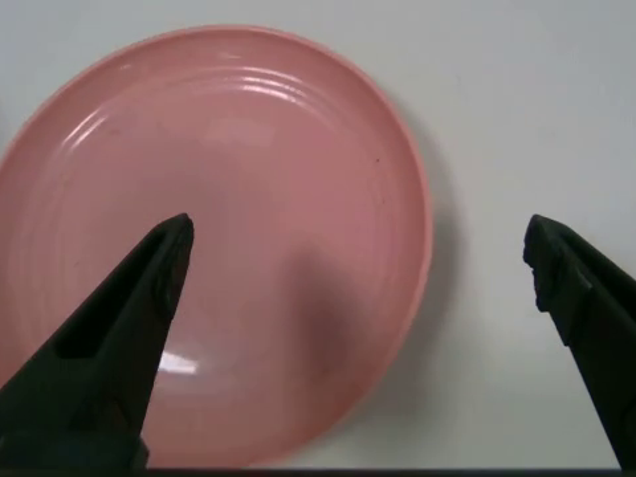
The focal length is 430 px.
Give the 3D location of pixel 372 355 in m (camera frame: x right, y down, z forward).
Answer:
(0.018, 0.038, 0.139)

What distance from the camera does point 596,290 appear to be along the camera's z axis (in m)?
0.088

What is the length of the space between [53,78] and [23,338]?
123 millimetres

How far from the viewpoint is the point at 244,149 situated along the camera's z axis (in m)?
0.180

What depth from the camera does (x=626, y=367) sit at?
79 millimetres

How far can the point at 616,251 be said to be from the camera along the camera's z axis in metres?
0.148

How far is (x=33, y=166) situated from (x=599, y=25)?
0.242m

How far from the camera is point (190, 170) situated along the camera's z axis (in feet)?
0.602

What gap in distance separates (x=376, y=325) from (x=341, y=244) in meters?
0.033

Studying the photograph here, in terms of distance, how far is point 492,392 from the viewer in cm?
14.1

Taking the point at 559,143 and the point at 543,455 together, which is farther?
the point at 559,143

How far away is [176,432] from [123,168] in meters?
0.109

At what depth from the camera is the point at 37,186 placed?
0.182 metres

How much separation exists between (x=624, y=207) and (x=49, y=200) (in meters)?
0.225

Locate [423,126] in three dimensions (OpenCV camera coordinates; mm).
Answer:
(43, -45, 175)

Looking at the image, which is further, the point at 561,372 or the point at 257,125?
the point at 257,125

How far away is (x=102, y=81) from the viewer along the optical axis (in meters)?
0.182

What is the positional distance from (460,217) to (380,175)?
0.110 feet

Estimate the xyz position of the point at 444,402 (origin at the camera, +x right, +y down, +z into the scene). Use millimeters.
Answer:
(42, 54, 142)

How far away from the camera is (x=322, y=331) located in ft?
0.504

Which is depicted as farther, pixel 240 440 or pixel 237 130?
pixel 237 130
